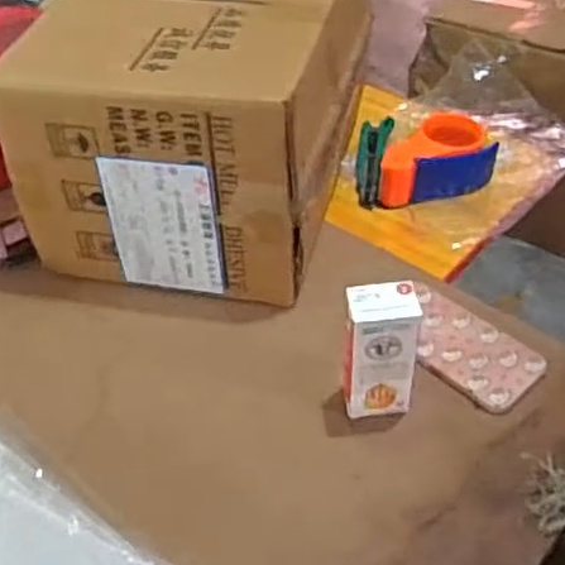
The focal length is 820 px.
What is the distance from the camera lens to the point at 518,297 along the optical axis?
1.655 metres

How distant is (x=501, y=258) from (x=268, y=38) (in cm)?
105.9

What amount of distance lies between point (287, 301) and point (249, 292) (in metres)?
0.038

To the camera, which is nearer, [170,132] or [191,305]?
[170,132]

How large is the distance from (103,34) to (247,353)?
32.8cm

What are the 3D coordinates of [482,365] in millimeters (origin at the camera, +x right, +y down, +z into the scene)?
(180, 75, 748)

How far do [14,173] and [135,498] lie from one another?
0.324 meters

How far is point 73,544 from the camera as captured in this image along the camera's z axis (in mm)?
585

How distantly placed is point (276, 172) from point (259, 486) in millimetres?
263

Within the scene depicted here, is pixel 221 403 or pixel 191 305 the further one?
pixel 191 305

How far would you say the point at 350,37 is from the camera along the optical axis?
33.14 inches

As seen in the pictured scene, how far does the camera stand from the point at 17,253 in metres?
0.886

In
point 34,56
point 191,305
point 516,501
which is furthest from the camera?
point 191,305

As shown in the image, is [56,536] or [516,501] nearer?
[56,536]

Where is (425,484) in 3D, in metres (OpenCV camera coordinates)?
(0.117, 0.166, 0.683)

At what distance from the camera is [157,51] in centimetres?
72.9

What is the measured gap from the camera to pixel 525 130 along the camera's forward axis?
1065 mm

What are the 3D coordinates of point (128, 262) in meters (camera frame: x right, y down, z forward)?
(-0.155, -0.020, 0.822)

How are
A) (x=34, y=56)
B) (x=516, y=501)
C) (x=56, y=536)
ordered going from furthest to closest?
(x=34, y=56)
(x=516, y=501)
(x=56, y=536)

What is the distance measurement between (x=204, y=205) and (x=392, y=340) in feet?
0.708

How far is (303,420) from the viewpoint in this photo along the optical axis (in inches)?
28.46

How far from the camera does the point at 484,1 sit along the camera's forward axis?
5.321 feet

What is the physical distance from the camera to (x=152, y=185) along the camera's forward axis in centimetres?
74.8
